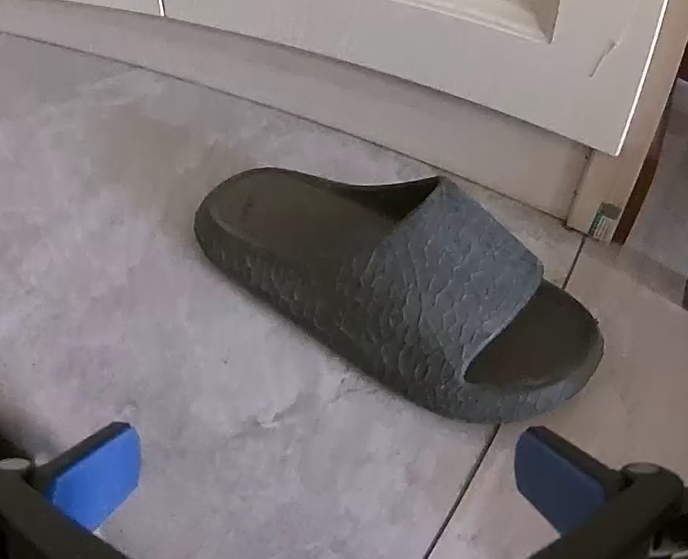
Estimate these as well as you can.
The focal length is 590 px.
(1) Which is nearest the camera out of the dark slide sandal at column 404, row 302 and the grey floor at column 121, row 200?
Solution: the dark slide sandal
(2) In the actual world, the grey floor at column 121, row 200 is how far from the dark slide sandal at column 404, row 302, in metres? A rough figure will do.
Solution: 0.25 metres
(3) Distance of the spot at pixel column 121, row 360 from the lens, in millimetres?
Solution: 336 millimetres
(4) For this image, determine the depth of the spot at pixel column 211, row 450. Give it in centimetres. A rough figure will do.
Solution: 30 centimetres
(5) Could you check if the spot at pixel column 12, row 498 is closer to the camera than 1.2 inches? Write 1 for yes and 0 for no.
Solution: 0
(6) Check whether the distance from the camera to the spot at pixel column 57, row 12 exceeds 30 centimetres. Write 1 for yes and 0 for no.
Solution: 1
